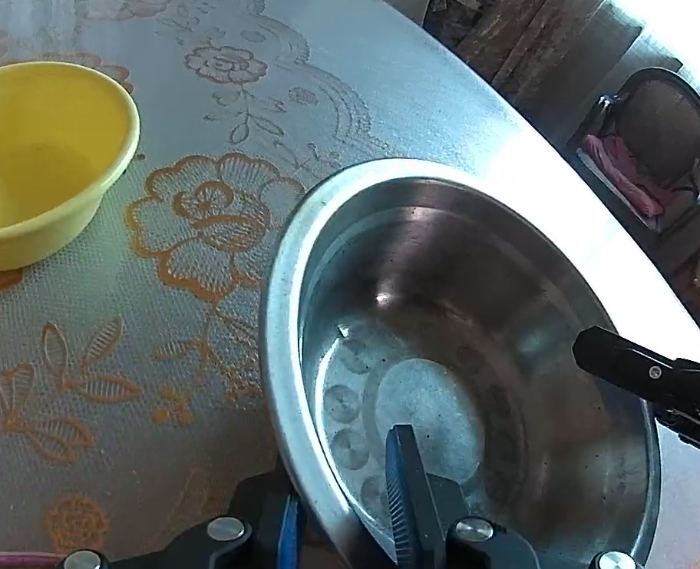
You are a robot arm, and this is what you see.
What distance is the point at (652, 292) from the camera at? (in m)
Around 0.337 m.
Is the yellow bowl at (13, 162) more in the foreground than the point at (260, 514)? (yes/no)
no
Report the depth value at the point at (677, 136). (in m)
About 1.530 m.
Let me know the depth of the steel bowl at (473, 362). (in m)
0.198 m, roughly.
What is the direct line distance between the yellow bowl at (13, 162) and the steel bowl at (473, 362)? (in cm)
~23.4 cm
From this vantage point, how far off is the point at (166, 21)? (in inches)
12.2 in.
